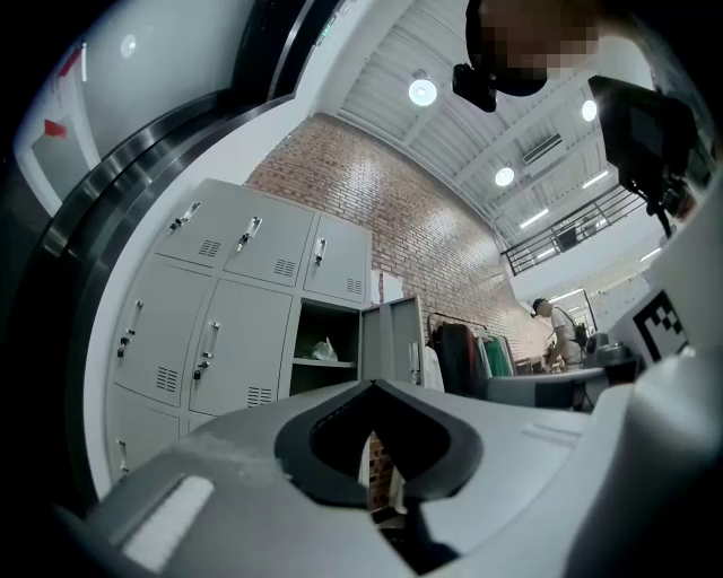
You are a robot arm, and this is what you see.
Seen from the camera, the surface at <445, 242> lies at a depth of 214 cm.
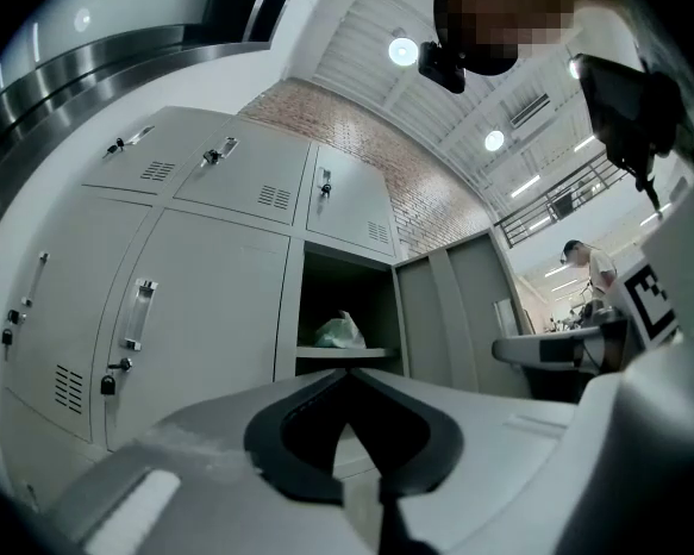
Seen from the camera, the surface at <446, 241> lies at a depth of 163 cm.
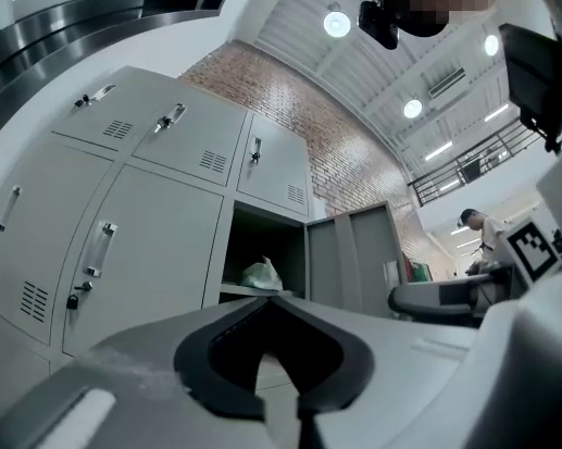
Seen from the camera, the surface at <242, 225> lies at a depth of 52 cm.
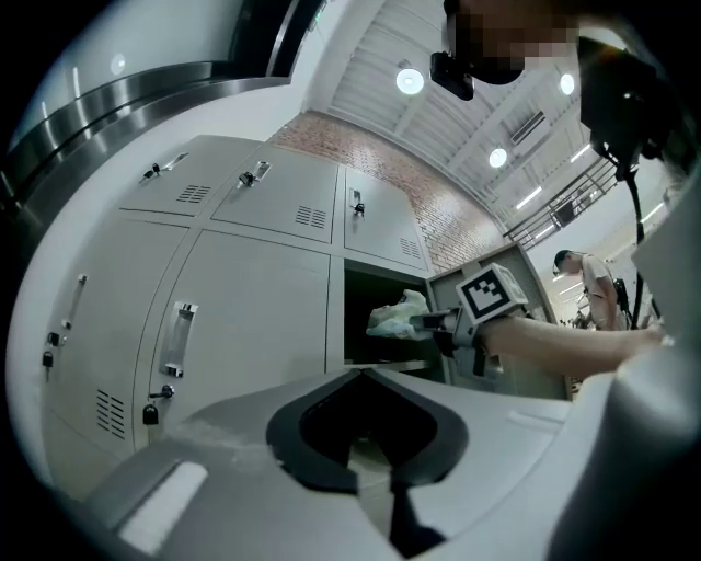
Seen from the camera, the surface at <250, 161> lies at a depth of 38 cm.
